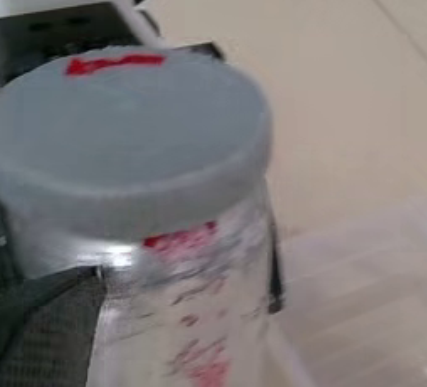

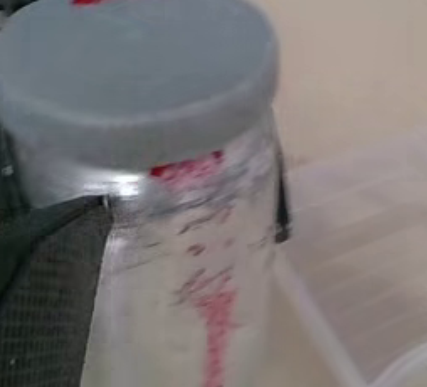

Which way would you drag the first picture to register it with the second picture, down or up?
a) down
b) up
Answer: b
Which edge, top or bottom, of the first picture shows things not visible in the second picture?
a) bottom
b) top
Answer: b
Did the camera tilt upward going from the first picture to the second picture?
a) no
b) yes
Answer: a
